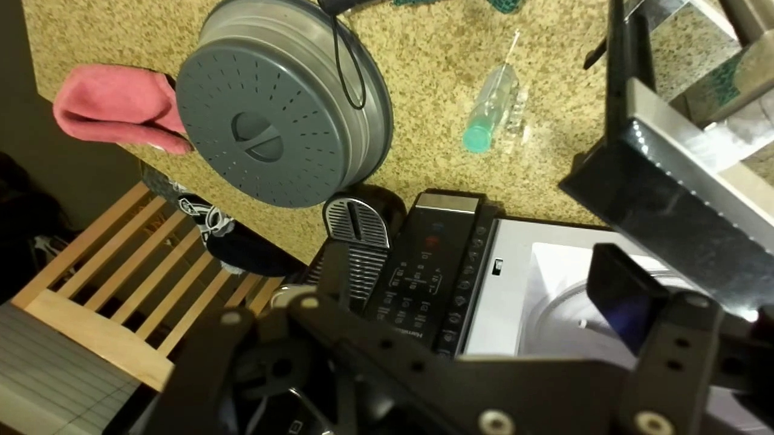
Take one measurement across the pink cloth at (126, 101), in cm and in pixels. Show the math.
Physical size ~ 11.2 cm
Endpoints: (120, 143), (131, 67)
Size in pixels = sqrt((131 - 120)**2 + (143 - 67)**2) = 77 px
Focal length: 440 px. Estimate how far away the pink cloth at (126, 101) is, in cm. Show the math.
Depth = focal length * physical size / size in pixels = 440 * 11.2 / 77 = 64.0 cm
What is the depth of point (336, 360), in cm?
9.6
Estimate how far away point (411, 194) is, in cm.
58.5
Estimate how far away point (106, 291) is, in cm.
103.9
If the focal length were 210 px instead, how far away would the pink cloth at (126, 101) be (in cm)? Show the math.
Depth = focal length * physical size / size in pixels = 210 * 11.2 / 77 = 30.5 cm
